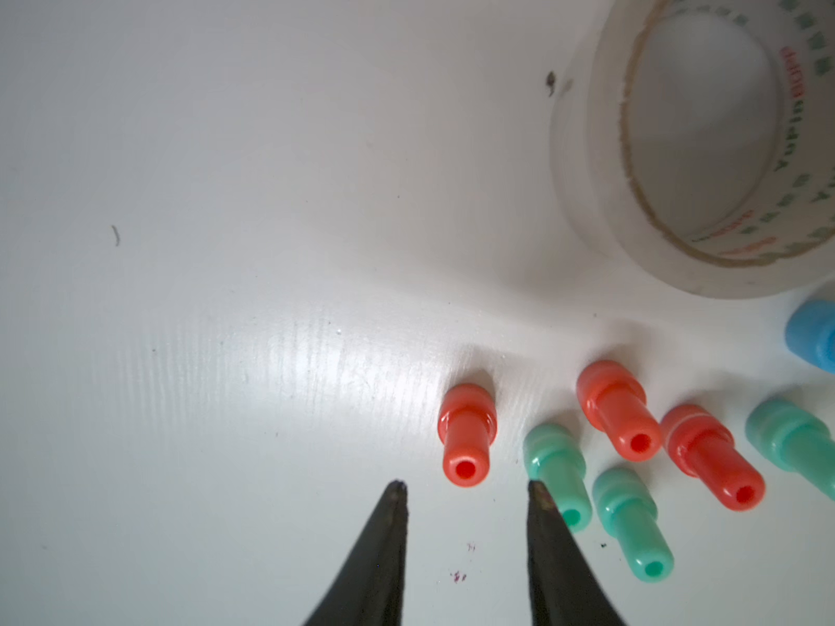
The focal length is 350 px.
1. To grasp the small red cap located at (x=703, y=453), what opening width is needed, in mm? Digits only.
23
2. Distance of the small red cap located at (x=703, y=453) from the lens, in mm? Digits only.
147
